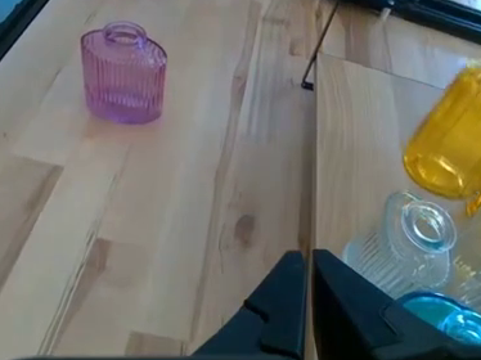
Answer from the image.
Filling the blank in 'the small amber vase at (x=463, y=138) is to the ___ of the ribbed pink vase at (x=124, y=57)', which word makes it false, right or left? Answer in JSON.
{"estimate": "left"}

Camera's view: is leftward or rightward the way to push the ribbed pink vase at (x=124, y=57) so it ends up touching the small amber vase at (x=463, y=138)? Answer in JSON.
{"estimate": "rightward"}

